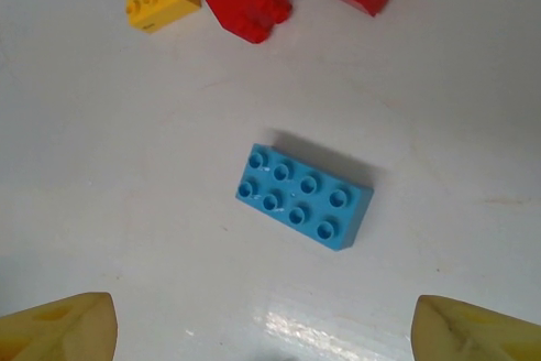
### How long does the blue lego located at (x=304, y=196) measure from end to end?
6.5 cm

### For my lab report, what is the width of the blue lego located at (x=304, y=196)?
3.1 cm

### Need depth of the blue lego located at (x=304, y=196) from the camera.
21.1 cm

